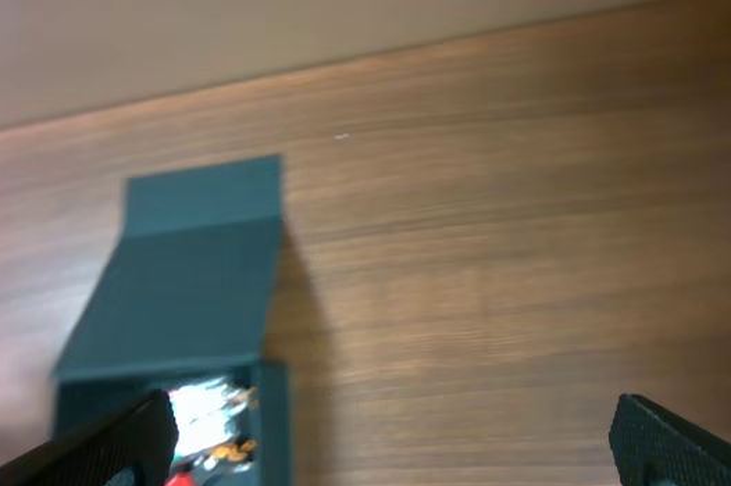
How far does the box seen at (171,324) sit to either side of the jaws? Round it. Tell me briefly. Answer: Best guess: 22 centimetres to the left.
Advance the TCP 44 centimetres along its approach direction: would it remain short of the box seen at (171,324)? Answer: No
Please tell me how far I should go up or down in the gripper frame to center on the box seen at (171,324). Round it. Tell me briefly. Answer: It's 17 centimetres down in the gripper's frame.
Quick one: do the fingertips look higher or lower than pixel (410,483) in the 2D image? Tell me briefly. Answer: The fingertips are higher in the 2D image.
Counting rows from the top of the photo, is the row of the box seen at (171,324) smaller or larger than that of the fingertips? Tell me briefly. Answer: The row number is smaller for the box seen at (171,324).
